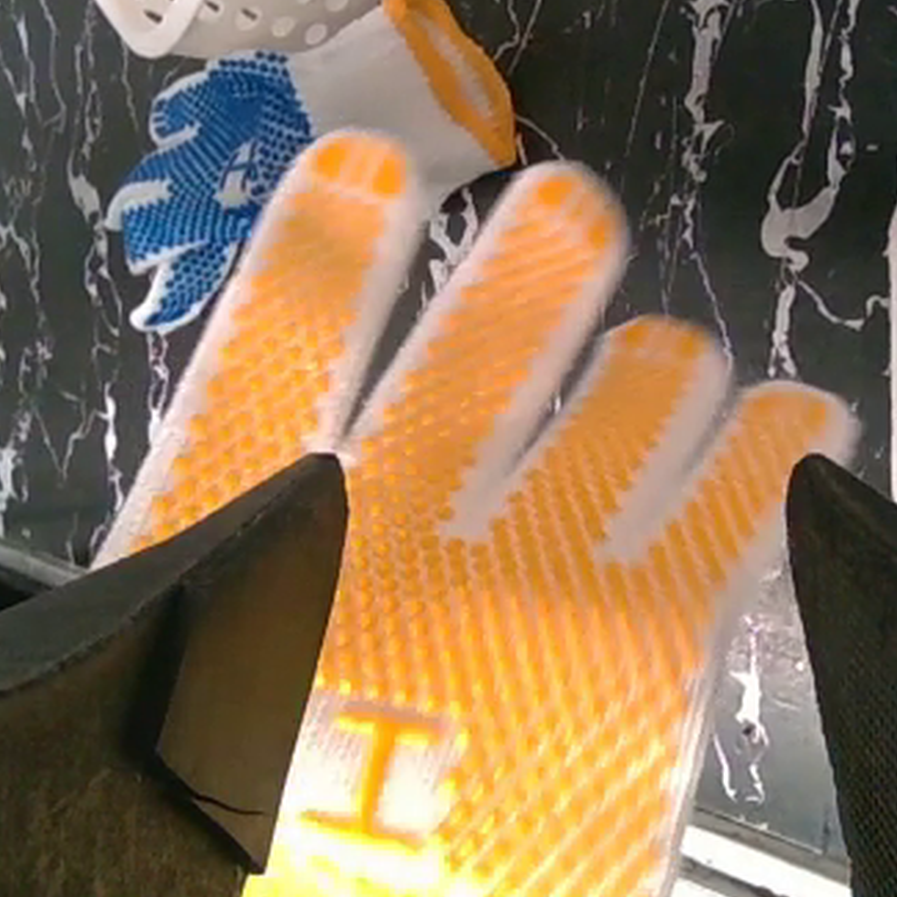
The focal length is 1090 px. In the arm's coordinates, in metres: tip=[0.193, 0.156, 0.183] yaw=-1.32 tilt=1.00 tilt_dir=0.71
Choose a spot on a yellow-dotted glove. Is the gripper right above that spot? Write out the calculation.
Yellow-dotted glove: pixel (542, 580)
Spot straight below the gripper: (692, 456)
Offset right in the image ≈ -0.014 m
Offset up in the image ≈ -0.018 m
Image right, in the arm's axes = (cos(yaw), sin(yaw)) = (cos(-1.32), sin(-1.32)) = (0.248, -0.969)
Image up, in the arm's axes = (-sin(yaw), cos(yaw)) = (0.969, 0.248)
Move = offset right · image right + offset up · image up = -0.014 · (0.248, -0.969) + (-0.018) · (0.969, 0.248) = (-0.021, 0.009) m
Goal = tip + move = (0.193, 0.156) + (-0.021, 0.009) = (0.172, 0.165) m
Length of the move = √((-0.021)² + 0.009²) = 0.023 m
Lined up (within 0.02 m)? 0.023 ≥ 0.02, so no
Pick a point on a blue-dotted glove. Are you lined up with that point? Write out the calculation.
Blue-dotted glove: pixel (401, 75)
Spot straight below the gripper: (692, 456)
Offset right in the image ≈ -0.154 m
Offset up in the image ≈ 0.100 m
Image right, in the arm's axes = (cos(yaw), sin(yaw)) = (cos(-1.32), sin(-1.32)) = (0.248, -0.969)
Image up, in the arm's axes = (-sin(yaw), cos(yaw)) = (0.969, 0.248)
Move = offset right · image right + offset up · image up = -0.154 · (0.248, -0.969) + 0.100 · (0.969, 0.248) = (0.059, 0.174) m
Goal = tip + move = (0.193, 0.156) + (0.059, 0.174) = (0.252, 0.330) m
Length of the move = √(0.059² + 0.174²) = 0.184 m
Lined up (within 0.02 m)? 0.184 ≥ 0.02, so no
